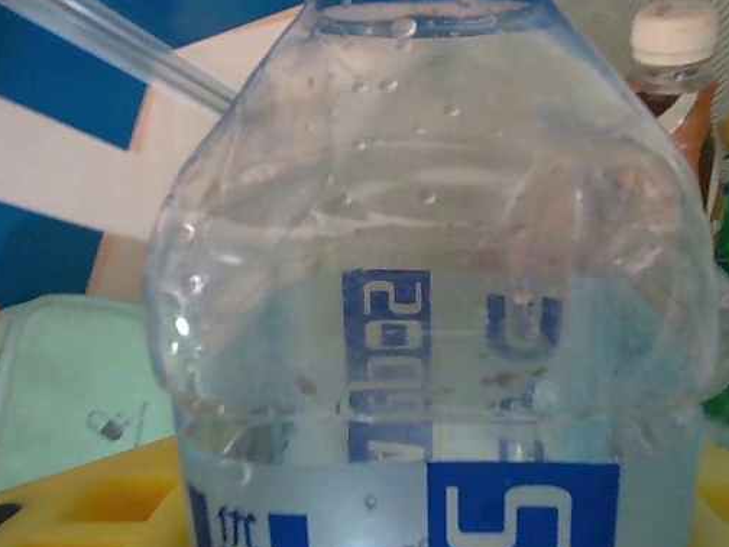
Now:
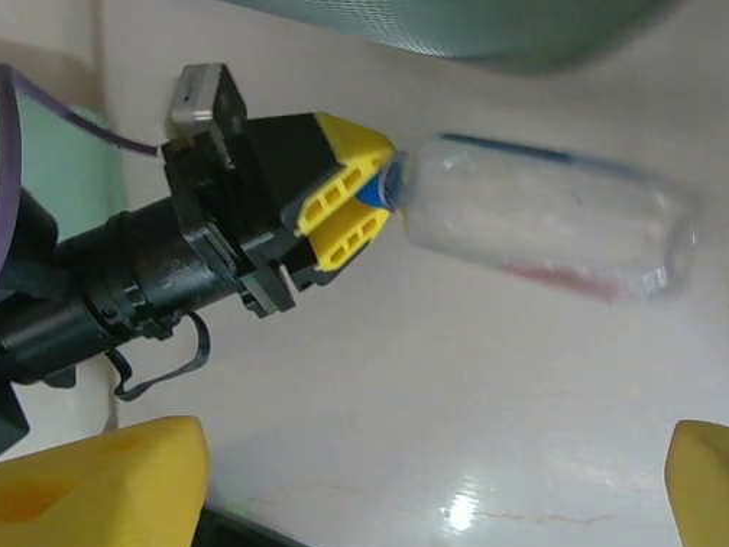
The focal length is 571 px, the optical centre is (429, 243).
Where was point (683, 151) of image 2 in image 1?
out of view
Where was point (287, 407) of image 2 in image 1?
out of view
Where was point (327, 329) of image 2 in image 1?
out of view
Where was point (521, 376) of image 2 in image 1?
out of view
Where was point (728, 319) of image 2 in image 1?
out of view
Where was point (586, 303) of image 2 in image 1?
out of view
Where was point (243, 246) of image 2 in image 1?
out of view
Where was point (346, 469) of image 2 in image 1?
out of view
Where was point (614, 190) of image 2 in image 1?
out of view
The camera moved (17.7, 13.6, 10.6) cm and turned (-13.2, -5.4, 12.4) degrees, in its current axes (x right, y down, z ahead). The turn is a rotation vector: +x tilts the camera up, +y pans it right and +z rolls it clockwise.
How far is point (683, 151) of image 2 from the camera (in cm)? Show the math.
Same point in image 1: out of view, so can't triangulate
Depth by eye ≈ 25.9 cm
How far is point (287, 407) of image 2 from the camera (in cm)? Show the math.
Same point in image 1: out of view, so can't triangulate
Depth by eye ≈ 45.3 cm
